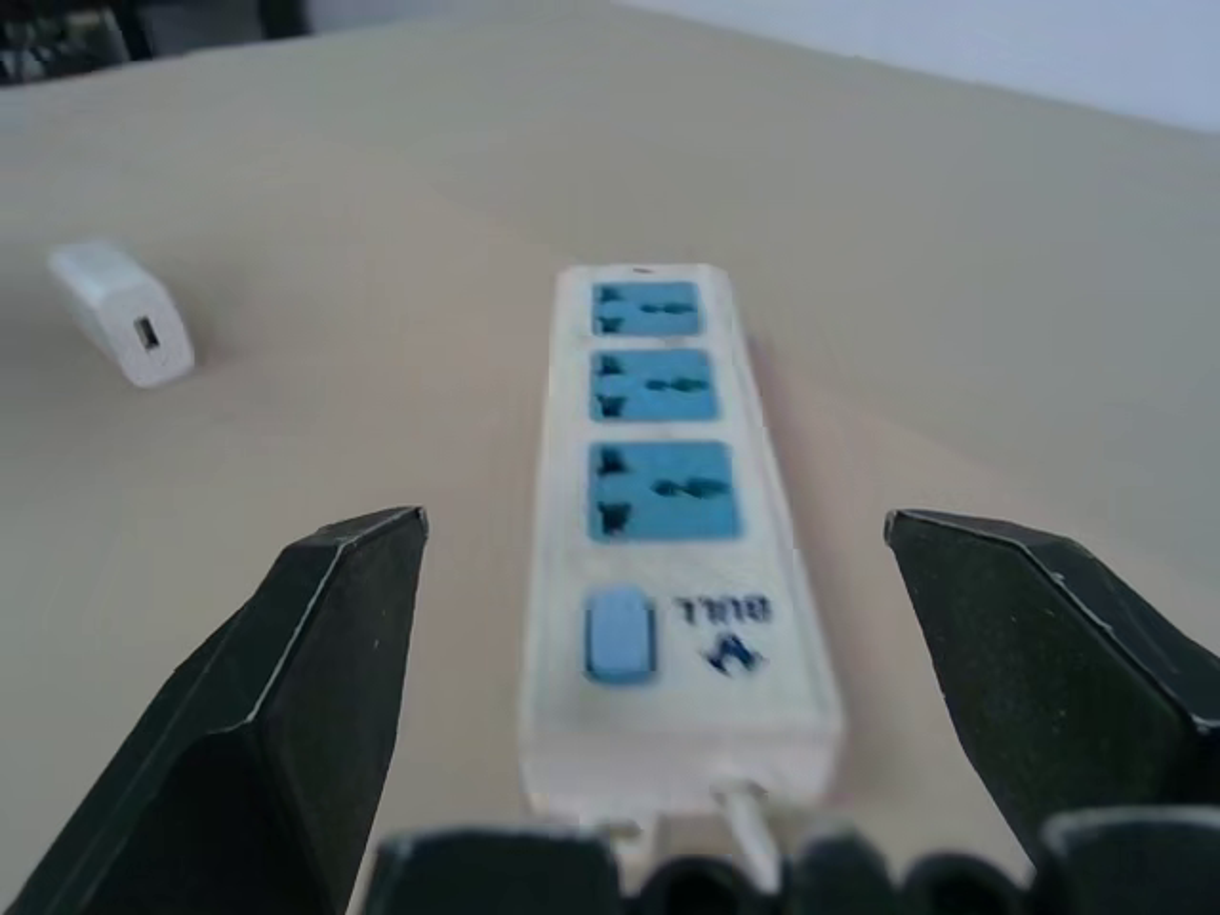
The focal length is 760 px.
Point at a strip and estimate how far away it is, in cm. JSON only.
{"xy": [668, 515], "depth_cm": 17.2}
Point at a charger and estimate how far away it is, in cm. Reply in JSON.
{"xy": [119, 311], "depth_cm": 24.4}
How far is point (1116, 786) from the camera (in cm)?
6.3
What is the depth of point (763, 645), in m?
0.146
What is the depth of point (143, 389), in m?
0.257
